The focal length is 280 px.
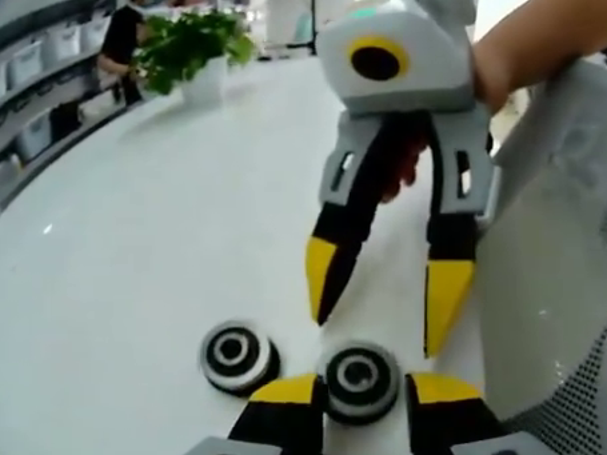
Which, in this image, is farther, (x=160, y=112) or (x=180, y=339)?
(x=160, y=112)

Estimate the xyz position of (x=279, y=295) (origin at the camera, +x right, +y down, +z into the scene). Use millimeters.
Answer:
(-17, 46, 190)

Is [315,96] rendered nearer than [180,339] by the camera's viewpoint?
No

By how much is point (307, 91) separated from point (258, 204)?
52.2 centimetres

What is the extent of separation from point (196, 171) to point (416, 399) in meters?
0.366

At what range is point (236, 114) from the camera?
1.890 ft

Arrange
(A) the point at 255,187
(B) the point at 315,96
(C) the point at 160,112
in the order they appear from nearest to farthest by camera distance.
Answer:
1. (A) the point at 255,187
2. (B) the point at 315,96
3. (C) the point at 160,112

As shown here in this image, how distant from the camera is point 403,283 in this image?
0.184m

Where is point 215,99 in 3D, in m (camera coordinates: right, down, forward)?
(-0.260, -0.356, 0.718)

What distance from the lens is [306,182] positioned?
30.3cm

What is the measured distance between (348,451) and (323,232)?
4.68 inches

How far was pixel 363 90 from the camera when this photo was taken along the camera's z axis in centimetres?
13.2

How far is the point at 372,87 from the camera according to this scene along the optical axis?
0.127 m

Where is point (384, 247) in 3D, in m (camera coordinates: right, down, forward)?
(0.063, 0.015, 0.214)

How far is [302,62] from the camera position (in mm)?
1360

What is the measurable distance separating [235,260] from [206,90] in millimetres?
656

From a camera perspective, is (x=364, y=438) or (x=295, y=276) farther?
(x=295, y=276)

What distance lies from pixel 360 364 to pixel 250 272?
0.113 m

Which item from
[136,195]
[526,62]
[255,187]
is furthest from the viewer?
[136,195]

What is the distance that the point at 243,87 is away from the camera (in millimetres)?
854

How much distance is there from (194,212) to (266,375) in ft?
0.654

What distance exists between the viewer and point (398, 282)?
0.186 m

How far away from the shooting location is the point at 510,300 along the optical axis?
0.536ft
